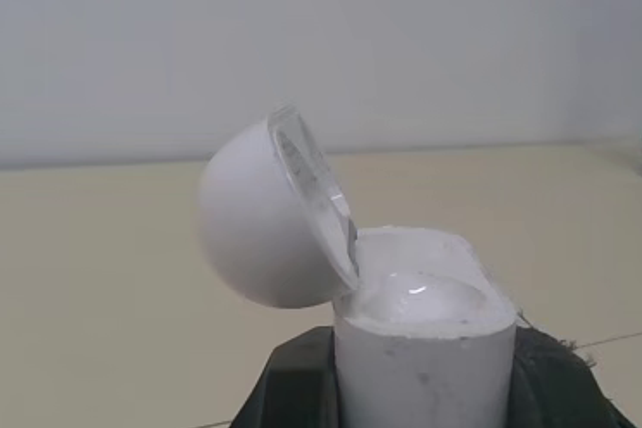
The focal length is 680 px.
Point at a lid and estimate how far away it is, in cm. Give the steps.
Location: (276, 230)
Edge pixels: (233, 140), (314, 304)
Apparent size = sqrt((314 - 233)**2 + (304 - 140)**2) = 183 px
True size ~ 2.0 cm
Distance from the camera = focal length * true size / apparent size = 680 * 2.0 / 183 = 7.4 cm
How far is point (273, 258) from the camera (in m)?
0.072
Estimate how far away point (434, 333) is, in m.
0.070
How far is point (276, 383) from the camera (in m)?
0.077
